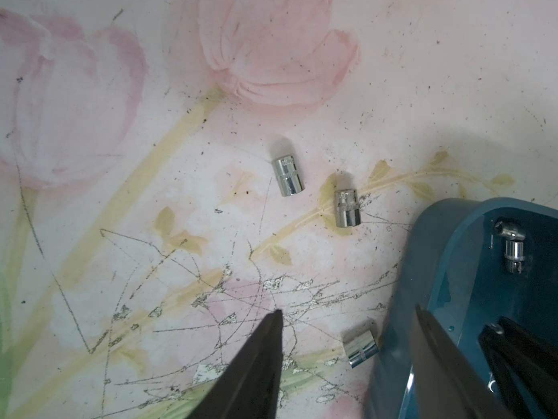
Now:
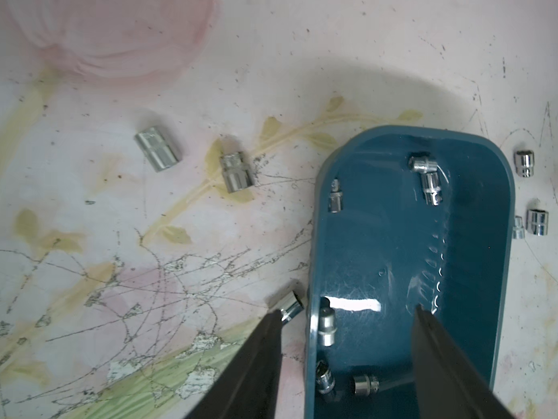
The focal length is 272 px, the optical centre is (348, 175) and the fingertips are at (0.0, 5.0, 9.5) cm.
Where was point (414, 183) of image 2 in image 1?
[496, 246]
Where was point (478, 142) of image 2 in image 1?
out of view
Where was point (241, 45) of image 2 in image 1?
[370, 92]
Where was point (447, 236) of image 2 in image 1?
[520, 305]
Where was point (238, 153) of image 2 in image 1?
[352, 192]
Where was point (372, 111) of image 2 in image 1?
[471, 170]
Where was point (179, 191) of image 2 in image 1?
[292, 215]
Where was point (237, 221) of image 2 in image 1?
[334, 253]
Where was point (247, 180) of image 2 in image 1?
[356, 219]
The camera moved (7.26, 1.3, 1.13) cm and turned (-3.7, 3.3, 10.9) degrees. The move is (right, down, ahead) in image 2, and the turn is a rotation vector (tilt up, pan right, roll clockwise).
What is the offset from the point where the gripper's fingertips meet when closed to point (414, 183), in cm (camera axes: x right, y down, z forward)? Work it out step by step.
In image 1: (496, 246)
Lens distortion: small
With the camera's turn undone = (496, 246) rotated by (3.7, -3.3, -10.9) degrees = (483, 199)
Shift in x = 483 - 414 = 69 px
Pixels from centre = 483 - 348 = 135 px
Depth = (focal length * move right - pixels from centre * move ahead) / shift = (272 * 7.26 - 135 * 1.13) / 69 = (1974.72 - 152.55) / 69 = 1822.17 / 69 = 26.4 cm
Right of the camera = (x - centre x) * depth / focal length = (414 - 348) * 26.4 / 272 = 6.4 cm
Down from the camera = (y - centre y) * depth / focal length = (183 - 175) * 26.4 / 272 = 0.8 cm
Offset = (right, down, depth) - fingertips = (6.4, 0.8, 26.4) - (0.0, 5.0, 9.5) = (6.4, -4.2, 16.9) cm
Between the fingers? no
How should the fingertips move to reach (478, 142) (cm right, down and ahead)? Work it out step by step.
In image 1: out of view, so can't triangulate
Depth by eye ≈ 20.3 cm
Right of the camera ≈ 9.8 cm
Down from the camera ≈ -2.3 cm
Offset = (right, down, depth) - fingertips = (9.8, -2.3, 20.3) - (0.0, 5.0, 9.5) = (9.8, -7.3, 10.8) cm
Between the fingers? no
